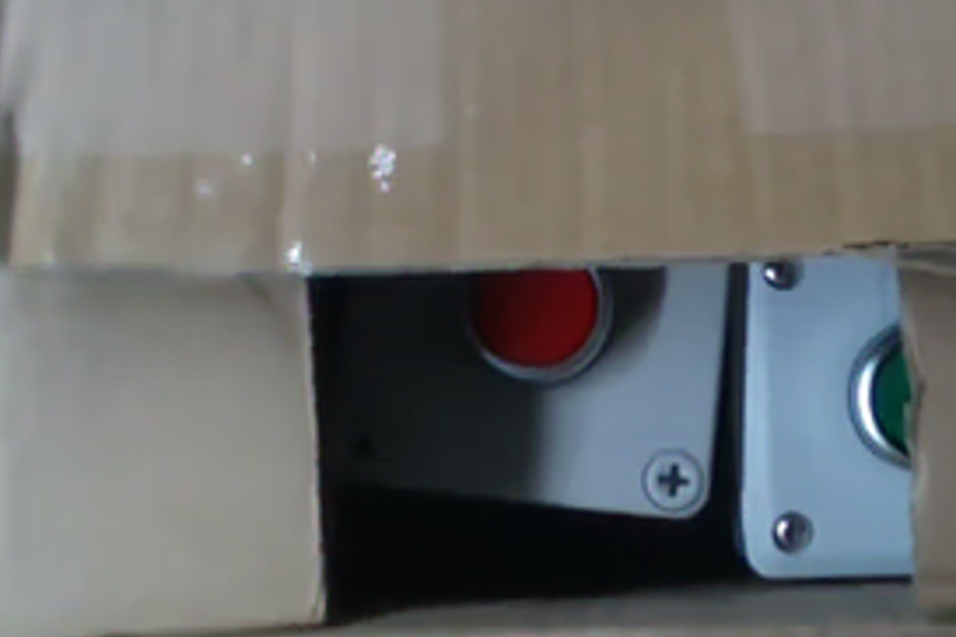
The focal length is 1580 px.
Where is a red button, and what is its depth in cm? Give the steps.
Position in the image: (544, 316)
Endpoints: (470, 327), (611, 327)
Apparent size = 611 − 470 = 141 px
Real size ≈ 2.6 cm
Depth = focal length × real size / apparent size = 1580 × 2.6 / 141 = 29.1 cm
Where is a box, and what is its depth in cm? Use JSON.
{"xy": [604, 103], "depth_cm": 24.3}
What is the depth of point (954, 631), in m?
0.238
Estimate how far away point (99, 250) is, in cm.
22.9
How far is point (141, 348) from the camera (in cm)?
24.3
